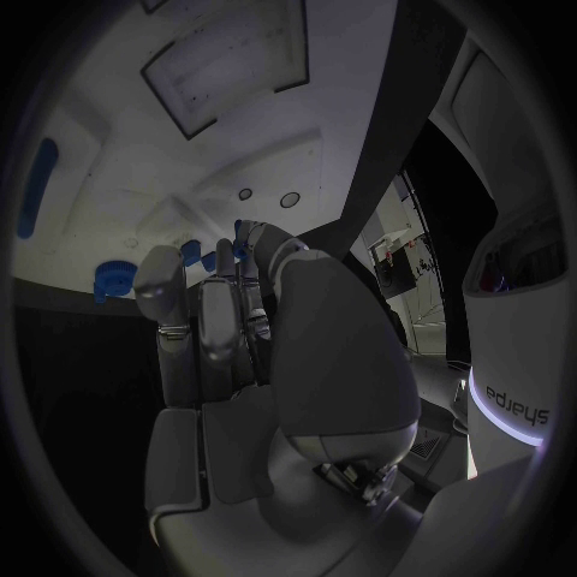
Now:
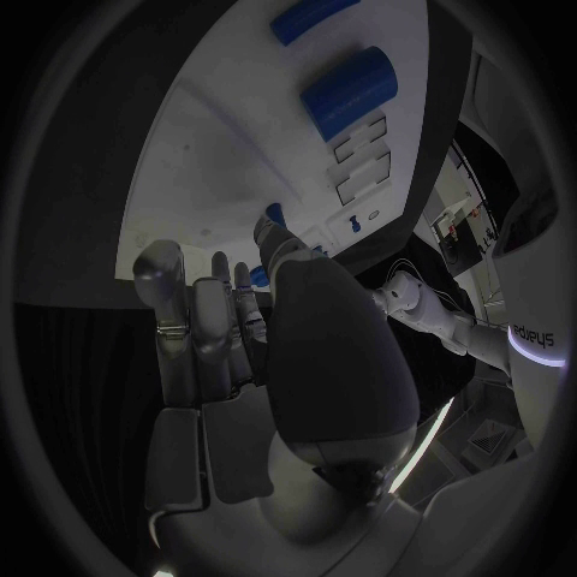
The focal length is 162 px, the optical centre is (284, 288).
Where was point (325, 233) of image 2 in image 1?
[197, 219]
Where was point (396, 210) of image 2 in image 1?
[330, 206]
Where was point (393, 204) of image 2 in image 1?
[326, 192]
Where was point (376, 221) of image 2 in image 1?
[297, 216]
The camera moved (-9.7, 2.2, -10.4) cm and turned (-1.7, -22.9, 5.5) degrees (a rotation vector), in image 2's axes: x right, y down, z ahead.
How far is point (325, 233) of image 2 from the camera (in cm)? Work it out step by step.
Same point in image 1: (197, 219)
Lens distortion: too large to triangulate
Depth ~ 26.1 cm
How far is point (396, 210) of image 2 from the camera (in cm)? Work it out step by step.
Same point in image 1: (330, 206)
Lens distortion: too large to triangulate
Depth ~ 26.7 cm
